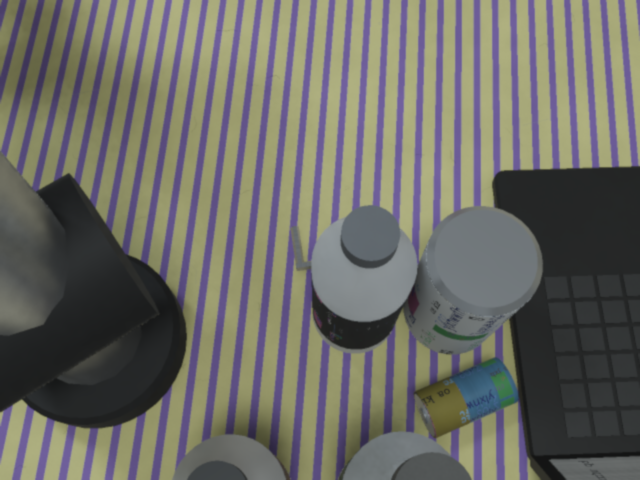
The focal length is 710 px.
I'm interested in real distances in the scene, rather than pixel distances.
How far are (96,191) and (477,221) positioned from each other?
296mm

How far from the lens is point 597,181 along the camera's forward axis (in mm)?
539

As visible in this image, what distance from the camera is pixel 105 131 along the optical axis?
0.564 metres

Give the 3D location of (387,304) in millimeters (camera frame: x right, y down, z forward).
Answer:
(37, 36, 396)

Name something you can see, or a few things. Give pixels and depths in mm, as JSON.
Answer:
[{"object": "bottle", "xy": [361, 279], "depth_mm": 379}, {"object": "can", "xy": [472, 279], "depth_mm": 398}]

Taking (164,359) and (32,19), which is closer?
(164,359)

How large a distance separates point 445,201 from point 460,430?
170 mm

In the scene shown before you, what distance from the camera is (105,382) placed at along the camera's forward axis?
0.464m

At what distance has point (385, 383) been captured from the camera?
49.9 cm

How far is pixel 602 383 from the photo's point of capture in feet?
1.598

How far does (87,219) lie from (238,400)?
19.8 cm

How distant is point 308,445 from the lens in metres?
0.485

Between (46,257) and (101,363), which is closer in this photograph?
(46,257)

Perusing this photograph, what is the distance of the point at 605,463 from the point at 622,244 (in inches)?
6.28

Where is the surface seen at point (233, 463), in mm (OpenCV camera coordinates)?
(-42, 109, 349)

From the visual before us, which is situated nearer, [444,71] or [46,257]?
[46,257]

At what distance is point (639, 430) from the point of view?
1.564 feet

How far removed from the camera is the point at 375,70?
58.5cm
